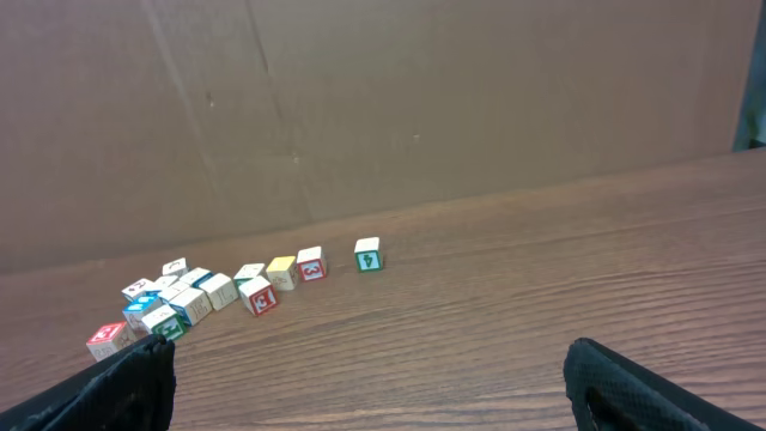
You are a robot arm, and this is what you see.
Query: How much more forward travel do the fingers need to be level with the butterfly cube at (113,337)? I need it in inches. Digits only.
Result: 9.6
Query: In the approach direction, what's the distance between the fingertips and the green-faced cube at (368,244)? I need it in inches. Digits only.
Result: 13.8
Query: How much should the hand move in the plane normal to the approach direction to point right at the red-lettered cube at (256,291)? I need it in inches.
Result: left 5.5, then down 7.5
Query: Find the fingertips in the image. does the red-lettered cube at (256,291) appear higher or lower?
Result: higher
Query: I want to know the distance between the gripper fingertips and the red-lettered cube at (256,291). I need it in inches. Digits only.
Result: 14.7
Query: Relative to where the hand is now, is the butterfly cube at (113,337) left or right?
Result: left
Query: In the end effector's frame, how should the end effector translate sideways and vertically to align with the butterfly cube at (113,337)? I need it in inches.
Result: left 11.3, then down 8.6
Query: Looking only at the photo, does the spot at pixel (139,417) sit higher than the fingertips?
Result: no
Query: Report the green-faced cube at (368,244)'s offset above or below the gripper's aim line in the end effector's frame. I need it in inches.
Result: down 6.5
